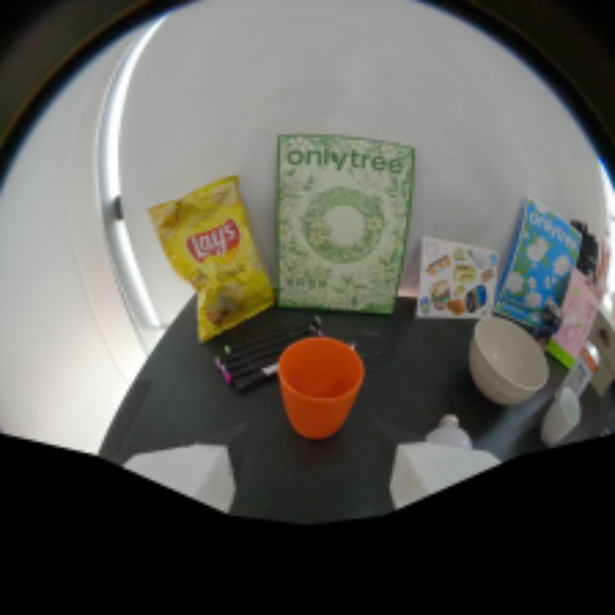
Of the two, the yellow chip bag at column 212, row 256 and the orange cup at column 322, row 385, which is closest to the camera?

Going with the orange cup.

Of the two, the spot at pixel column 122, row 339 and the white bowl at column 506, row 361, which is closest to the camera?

Going with the white bowl at column 506, row 361.

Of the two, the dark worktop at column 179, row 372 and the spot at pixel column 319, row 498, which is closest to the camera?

Going with the spot at pixel column 319, row 498.

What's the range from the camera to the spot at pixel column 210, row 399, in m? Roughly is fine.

The camera is 0.27 meters from the spot at pixel column 210, row 399.

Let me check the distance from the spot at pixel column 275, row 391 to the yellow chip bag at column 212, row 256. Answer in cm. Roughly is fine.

approx 20 centimeters

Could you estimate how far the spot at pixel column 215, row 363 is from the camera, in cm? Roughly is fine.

It's 32 centimeters away.

